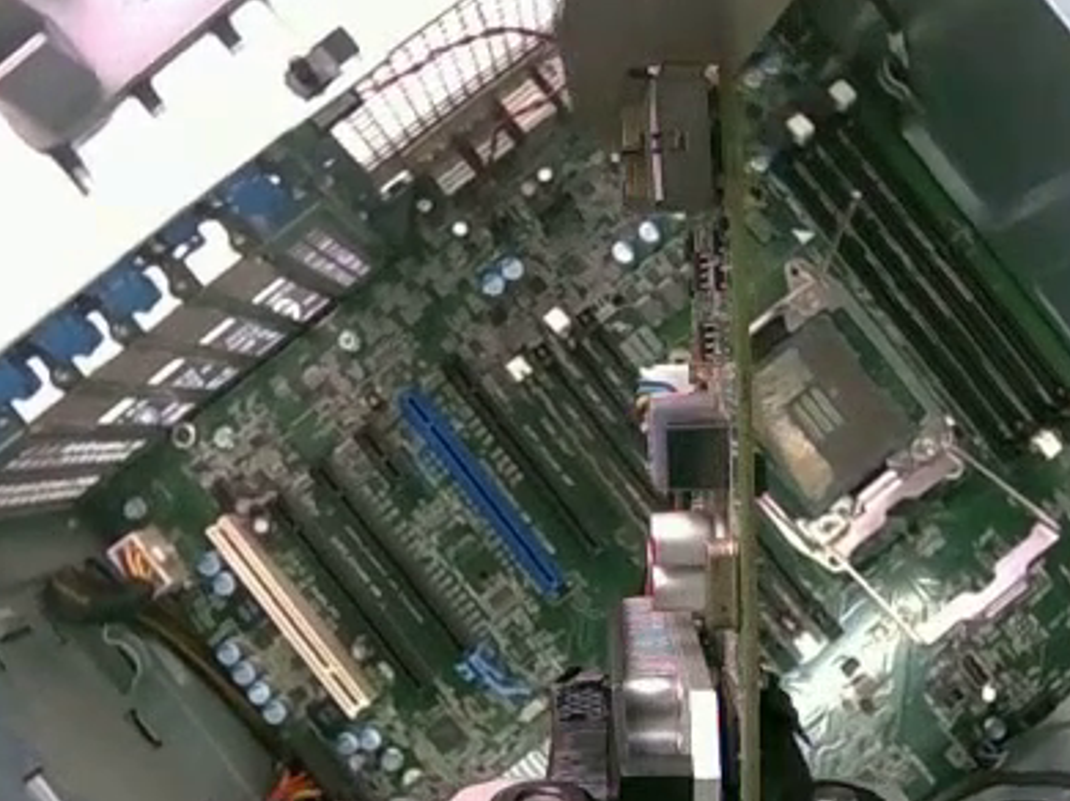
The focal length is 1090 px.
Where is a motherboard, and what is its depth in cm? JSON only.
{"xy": [393, 533], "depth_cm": 40.1}
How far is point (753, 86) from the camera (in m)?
0.410
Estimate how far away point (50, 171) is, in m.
0.422
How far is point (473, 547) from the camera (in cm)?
40.2
